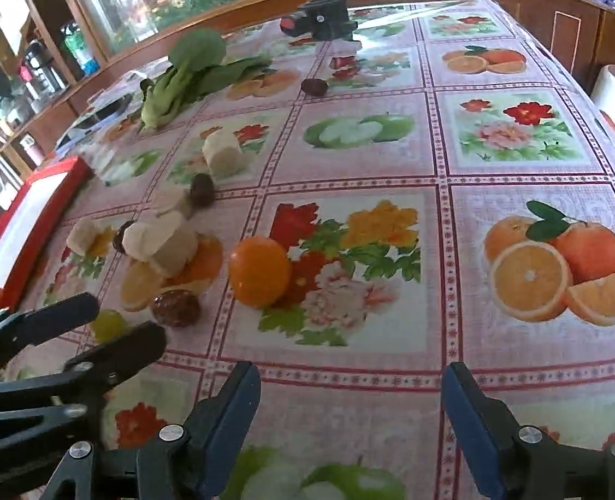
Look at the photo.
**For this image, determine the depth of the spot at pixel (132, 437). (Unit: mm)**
151

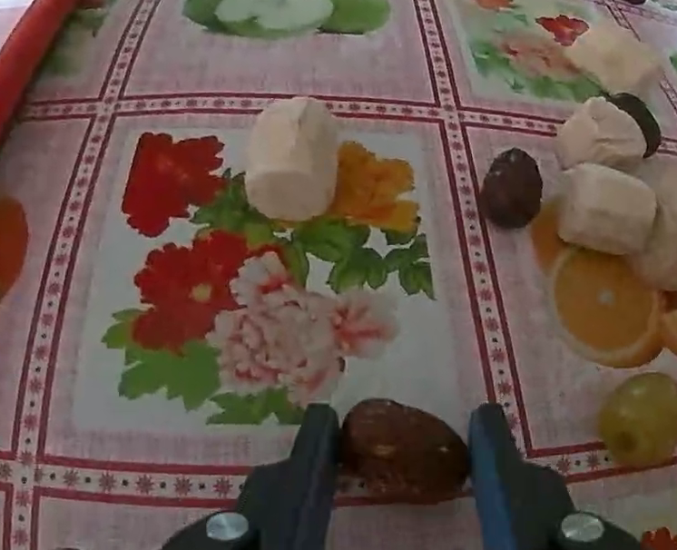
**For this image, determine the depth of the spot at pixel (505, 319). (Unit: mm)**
149

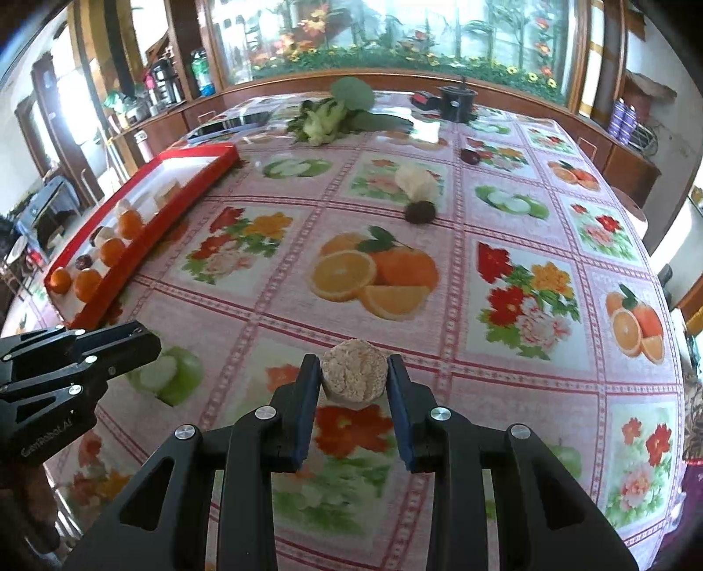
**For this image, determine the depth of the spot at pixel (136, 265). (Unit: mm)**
202

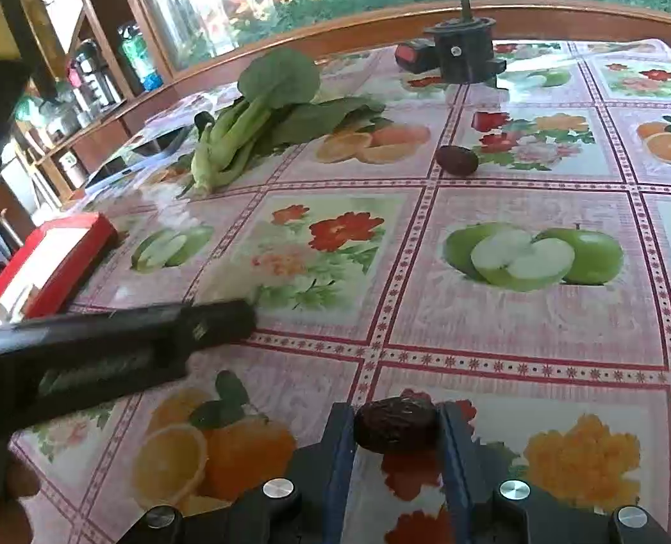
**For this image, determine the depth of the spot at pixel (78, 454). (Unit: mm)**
167

